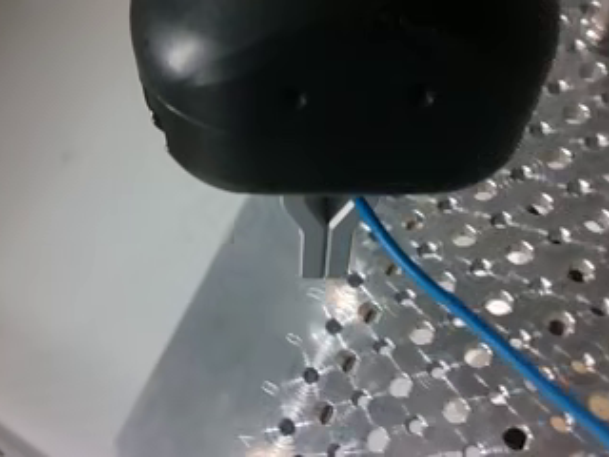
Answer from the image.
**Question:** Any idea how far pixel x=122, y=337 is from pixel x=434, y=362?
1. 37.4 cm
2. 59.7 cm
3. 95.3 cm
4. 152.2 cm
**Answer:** 3

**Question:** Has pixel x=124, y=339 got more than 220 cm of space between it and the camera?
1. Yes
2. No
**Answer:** 2

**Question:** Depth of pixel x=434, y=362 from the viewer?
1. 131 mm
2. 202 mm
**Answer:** 2

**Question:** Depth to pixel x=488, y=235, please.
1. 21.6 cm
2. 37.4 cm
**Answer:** 1

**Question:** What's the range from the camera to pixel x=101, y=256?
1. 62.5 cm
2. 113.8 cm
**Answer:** 2

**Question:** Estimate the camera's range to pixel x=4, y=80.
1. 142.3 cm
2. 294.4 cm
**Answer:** 1

